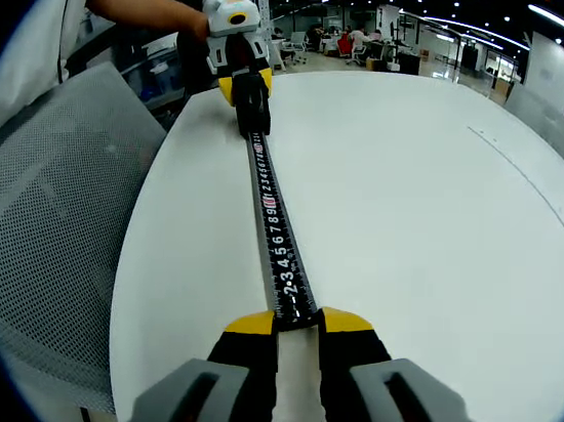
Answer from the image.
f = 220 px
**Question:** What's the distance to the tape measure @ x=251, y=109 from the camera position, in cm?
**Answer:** 25.9 centimeters

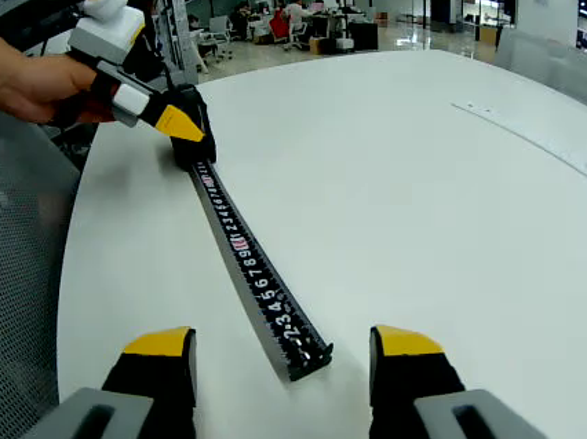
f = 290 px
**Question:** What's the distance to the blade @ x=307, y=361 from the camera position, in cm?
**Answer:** 13.4 centimeters

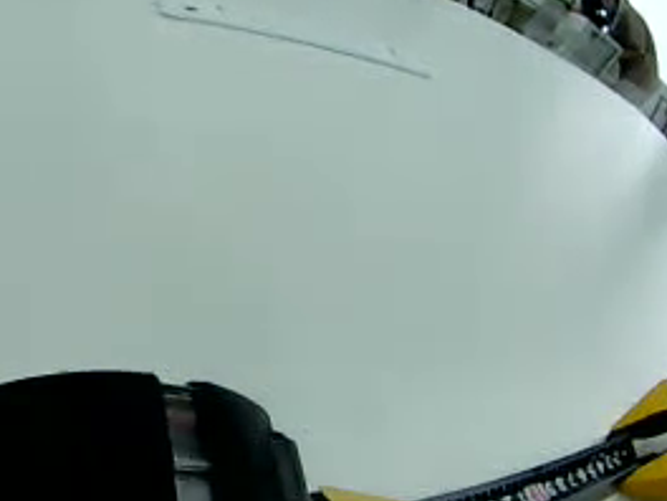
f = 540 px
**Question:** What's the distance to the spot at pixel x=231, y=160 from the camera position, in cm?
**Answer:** 28.5 centimeters

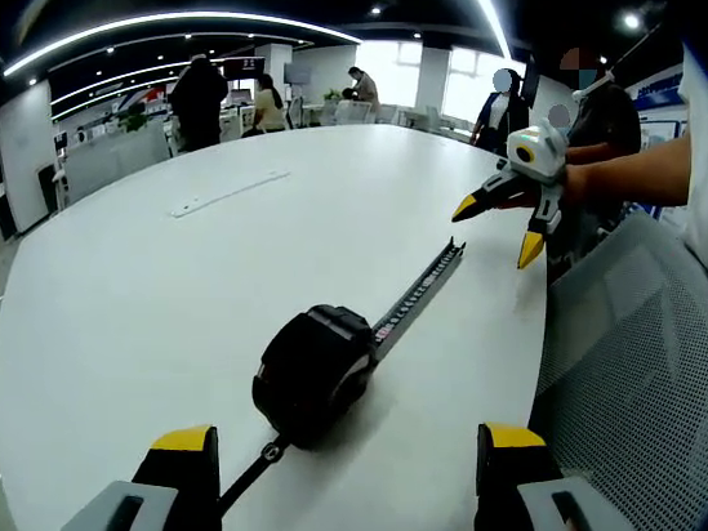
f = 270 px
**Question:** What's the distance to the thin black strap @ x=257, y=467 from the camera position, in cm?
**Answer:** 14.2 centimeters

